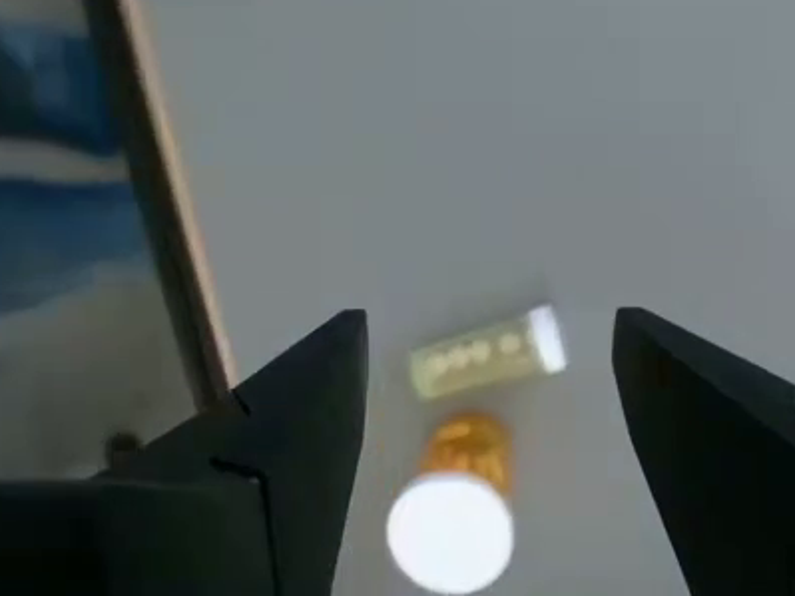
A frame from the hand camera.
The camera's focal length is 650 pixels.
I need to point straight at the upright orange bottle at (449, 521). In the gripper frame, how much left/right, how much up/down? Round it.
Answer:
Left by 0.01m; down by 0.12m.
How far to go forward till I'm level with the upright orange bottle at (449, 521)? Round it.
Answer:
0.08m.
